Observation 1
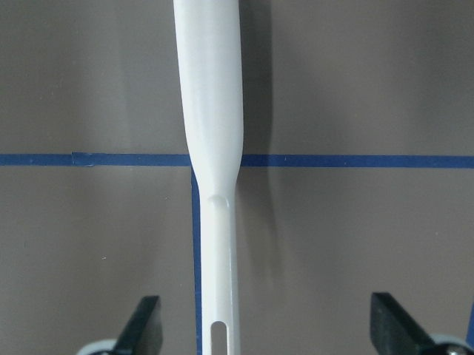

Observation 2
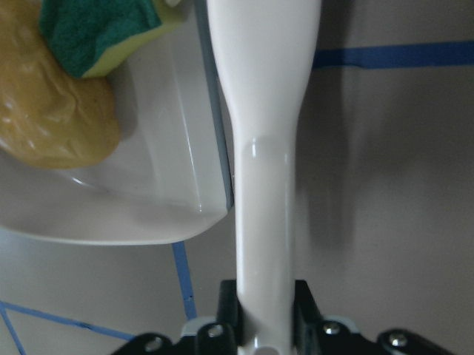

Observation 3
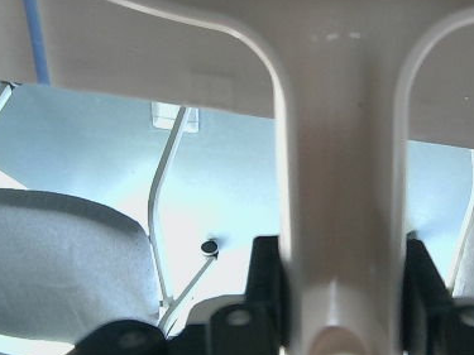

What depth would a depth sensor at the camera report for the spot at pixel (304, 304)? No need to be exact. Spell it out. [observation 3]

Fifteen centimetres

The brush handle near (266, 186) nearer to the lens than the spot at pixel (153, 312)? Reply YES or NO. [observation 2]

YES

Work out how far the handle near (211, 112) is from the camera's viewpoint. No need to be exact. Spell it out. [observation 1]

Twenty-one centimetres

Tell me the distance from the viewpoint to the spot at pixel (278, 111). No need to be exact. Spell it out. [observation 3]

Fifteen centimetres

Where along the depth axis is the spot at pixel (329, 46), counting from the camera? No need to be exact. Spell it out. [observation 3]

Fourteen centimetres

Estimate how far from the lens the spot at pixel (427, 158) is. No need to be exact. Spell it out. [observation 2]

Sixteen centimetres

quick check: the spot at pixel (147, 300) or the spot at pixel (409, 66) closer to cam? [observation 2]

The spot at pixel (409, 66)

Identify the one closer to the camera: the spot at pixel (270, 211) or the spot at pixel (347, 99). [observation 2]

The spot at pixel (270, 211)

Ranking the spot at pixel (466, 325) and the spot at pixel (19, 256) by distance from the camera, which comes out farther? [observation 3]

The spot at pixel (19, 256)

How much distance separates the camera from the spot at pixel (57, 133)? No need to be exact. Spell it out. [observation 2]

Seventeen centimetres

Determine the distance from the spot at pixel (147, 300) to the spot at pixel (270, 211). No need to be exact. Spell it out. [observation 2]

Twenty centimetres

